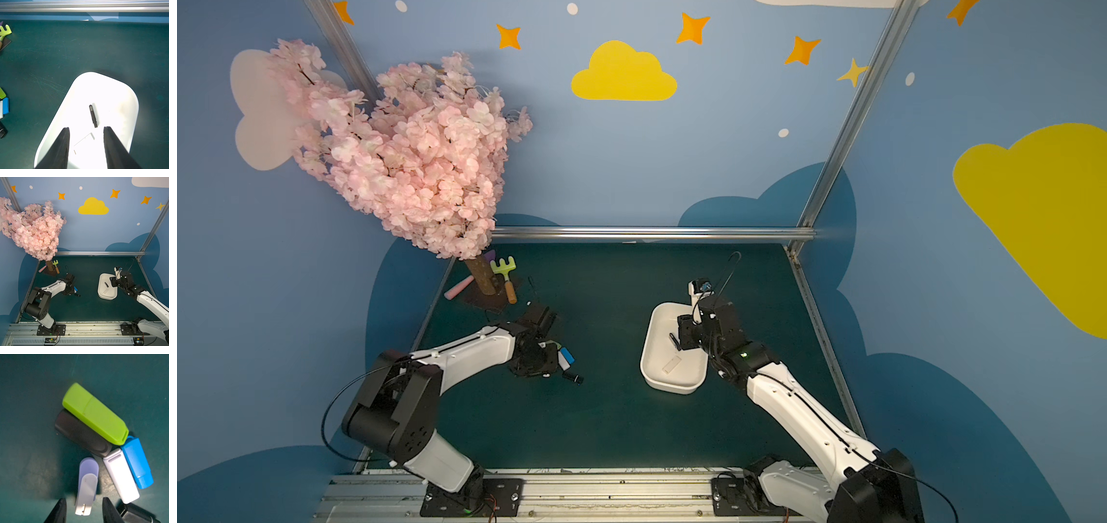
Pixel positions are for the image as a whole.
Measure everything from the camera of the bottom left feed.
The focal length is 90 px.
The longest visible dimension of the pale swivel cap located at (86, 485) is 2.2 in.
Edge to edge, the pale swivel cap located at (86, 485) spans 0.7 in.
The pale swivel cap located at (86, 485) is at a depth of 3.4 in.
